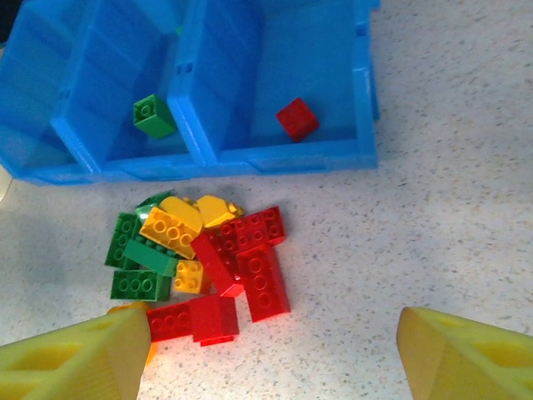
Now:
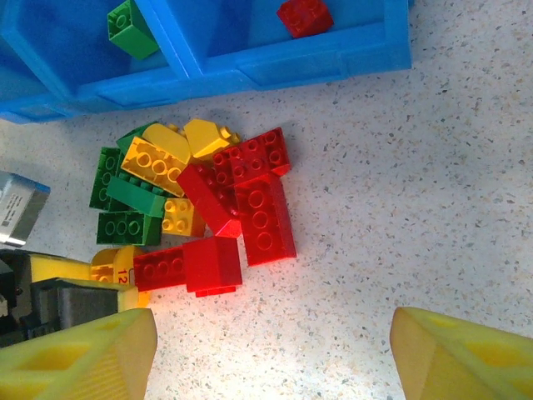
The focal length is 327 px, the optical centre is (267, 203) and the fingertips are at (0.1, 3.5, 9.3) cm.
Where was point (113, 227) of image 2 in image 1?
[127, 284]
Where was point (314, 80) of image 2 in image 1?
[305, 171]
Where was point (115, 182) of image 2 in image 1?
[132, 244]
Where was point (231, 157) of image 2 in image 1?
[236, 228]
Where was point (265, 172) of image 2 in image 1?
[265, 242]
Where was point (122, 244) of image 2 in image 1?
[134, 300]
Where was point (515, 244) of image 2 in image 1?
[460, 305]
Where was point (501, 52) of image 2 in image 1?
[442, 159]
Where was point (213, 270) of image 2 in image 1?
[216, 322]
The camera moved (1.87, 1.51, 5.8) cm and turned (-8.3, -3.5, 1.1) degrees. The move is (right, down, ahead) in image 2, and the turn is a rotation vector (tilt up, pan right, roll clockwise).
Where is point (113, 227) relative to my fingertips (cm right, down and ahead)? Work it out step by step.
Match in image 1: (127, 284)
Lens distortion: small
With the camera's turn undone = (127, 284) rotated by (8.3, 3.5, -1.1) degrees = (154, 236)
Shift in x = 154 − 113 = 41 px
Pixels from centre = 154 − 267 = -113 px
Depth = (focal length × move right − pixels from centre × move ahead) ÷ shift = (327 × 1.87 − (-113) × 5.8) ÷ 41 = (611.49 − (-655.4)) ÷ 41 = 1266.89 ÷ 41 = 30.9 cm
Right of the camera = (x − centre x) × depth ÷ focal length = (113 − 267) × 30.9 ÷ 327 = -14.6 cm
Down from the camera = (y − centre y) × depth ÷ focal length = (227 − 203) × 30.9 ÷ 327 = 2.3 cm
Offset = (right, down, depth) − fingertips = (-14.6, 2.3, 30.9) − (0.1, 3.5, 9.3) = (-14.7, -1.2, 21.6) cm
Is that point where the fingertips would close? no
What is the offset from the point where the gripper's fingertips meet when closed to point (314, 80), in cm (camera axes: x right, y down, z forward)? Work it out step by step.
Match in image 1: (305, 171)
Lens distortion: small
With the camera's turn undone = (305, 171) rotated by (8.3, 3.5, -1.1) degrees = (326, 121)
Shift in y = 121 − 80 = 41 px
Pixels from centre = 121 − 203 = -82 px
Depth = (focal length × move down − pixels from centre × move ahead) ÷ shift = (327 × 1.51 − (-82) × 5.8) ÷ 41 = (493.77 − (-475.6)) ÷ 41 = 969.37 ÷ 41 = 23.6 cm
Right of the camera = (x − centre x) × depth ÷ focal length = (314 − 267) × 23.6 ÷ 327 = 3.4 cm
Down from the camera = (y − centre y) × depth ÷ focal length = (80 − 203) × 23.6 ÷ 327 = -8.9 cm
Offset = (right, down, depth) − fingertips = (3.4, -8.9, 23.6) − (0.1, 3.5, 9.3) = (3.3, -12.4, 14.3) cm
Is that point where the fingertips would close? no
